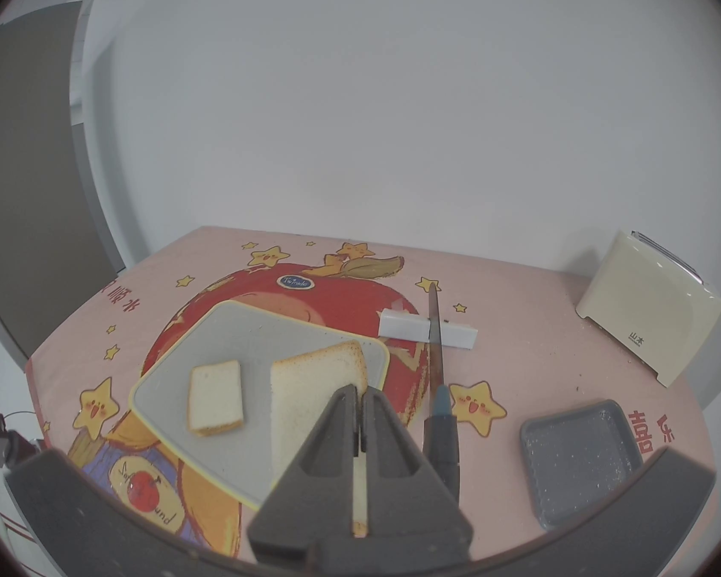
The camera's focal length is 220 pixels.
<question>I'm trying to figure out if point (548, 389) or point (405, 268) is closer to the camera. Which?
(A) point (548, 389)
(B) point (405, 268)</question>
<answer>A</answer>
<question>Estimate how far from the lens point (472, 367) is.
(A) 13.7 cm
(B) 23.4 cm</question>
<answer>B</answer>
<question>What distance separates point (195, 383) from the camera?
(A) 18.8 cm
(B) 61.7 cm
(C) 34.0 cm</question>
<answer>A</answer>
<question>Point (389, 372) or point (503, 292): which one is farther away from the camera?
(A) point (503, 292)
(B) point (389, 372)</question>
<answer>A</answer>
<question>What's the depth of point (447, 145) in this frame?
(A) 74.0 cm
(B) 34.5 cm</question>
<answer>B</answer>
